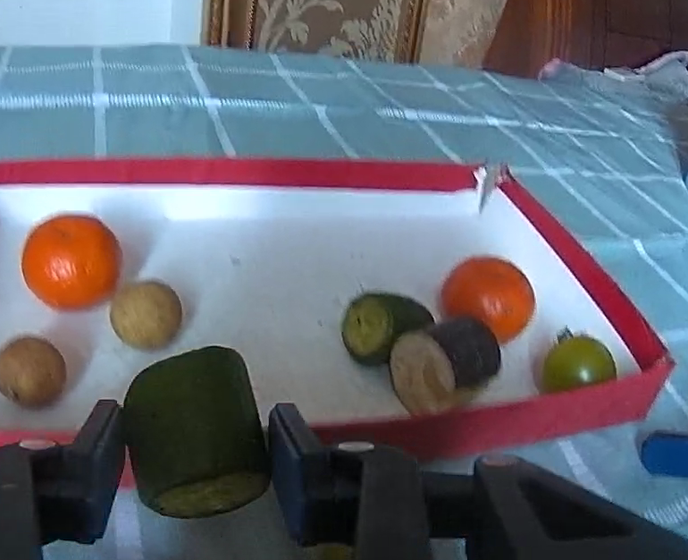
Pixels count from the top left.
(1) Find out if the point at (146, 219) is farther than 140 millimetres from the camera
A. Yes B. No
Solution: A. Yes
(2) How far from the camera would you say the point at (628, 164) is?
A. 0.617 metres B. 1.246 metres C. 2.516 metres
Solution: A. 0.617 metres
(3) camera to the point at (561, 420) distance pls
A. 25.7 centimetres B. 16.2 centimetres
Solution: A. 25.7 centimetres
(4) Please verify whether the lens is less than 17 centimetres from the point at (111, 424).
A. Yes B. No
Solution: A. Yes
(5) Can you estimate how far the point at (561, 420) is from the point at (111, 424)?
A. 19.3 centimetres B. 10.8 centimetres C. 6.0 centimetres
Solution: A. 19.3 centimetres
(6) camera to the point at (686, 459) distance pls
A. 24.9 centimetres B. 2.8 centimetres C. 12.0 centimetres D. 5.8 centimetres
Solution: A. 24.9 centimetres
